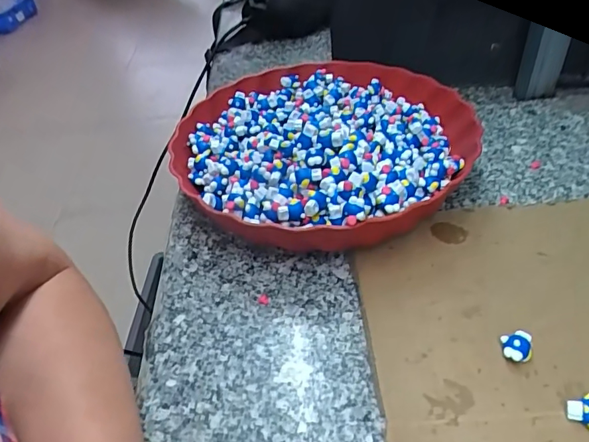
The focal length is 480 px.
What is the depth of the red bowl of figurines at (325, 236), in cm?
41.1
